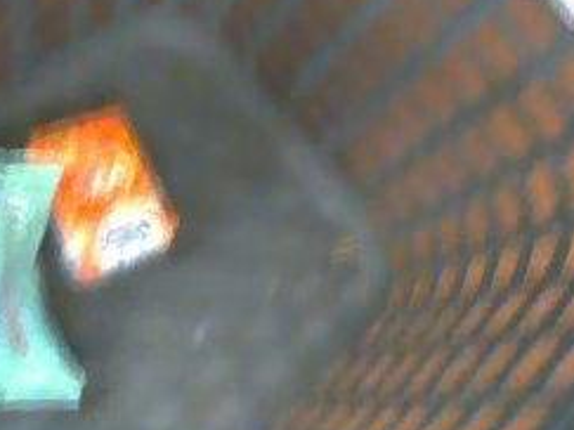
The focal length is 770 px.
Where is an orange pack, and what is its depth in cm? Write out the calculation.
Position in the image: (114, 216)
Edge pixels: (73, 118), (130, 263)
Span in pixels = sqrt((130 - 73)^2 + (263 - 118)^2) = 156 px
True span: about 8.6 cm
Distance from the camera = focal length * true span / span in pixels = 770 * 8.6 / 156 = 42.4 cm
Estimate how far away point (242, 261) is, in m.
0.449
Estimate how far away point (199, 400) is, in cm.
42.3
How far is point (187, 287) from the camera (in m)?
0.435
